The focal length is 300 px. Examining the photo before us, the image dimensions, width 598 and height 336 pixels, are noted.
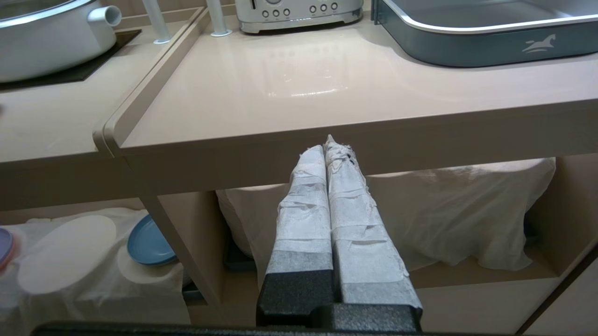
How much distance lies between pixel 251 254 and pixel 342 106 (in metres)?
0.486

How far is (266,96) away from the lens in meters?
0.481

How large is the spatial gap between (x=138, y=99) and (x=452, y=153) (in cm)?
49.1

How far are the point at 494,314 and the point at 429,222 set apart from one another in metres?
0.415

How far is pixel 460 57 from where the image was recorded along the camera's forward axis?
0.475 m

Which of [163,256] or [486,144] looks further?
[163,256]

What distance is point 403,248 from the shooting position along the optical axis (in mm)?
719

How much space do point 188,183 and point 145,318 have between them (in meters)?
0.499

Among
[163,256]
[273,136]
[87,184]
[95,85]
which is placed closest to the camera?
[273,136]

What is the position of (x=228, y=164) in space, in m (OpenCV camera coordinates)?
(-0.104, -0.007, 0.433)

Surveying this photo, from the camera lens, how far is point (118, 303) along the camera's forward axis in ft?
2.421

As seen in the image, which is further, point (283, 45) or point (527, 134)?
point (283, 45)

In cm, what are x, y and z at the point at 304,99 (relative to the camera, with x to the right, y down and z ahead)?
(0.6, -10.7, 45.8)

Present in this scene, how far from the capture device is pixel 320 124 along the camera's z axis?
396 millimetres

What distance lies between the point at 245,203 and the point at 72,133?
32.4cm

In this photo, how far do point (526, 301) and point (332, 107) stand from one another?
82.2cm

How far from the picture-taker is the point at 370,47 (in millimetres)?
598

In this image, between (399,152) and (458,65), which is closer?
(399,152)

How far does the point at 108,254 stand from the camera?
0.792m

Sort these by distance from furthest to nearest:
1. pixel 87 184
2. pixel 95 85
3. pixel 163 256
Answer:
1. pixel 163 256
2. pixel 95 85
3. pixel 87 184

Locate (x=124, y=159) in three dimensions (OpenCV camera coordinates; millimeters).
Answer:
(-249, -13, 424)

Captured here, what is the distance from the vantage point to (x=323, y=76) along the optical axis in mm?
515

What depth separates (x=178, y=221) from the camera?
0.567m
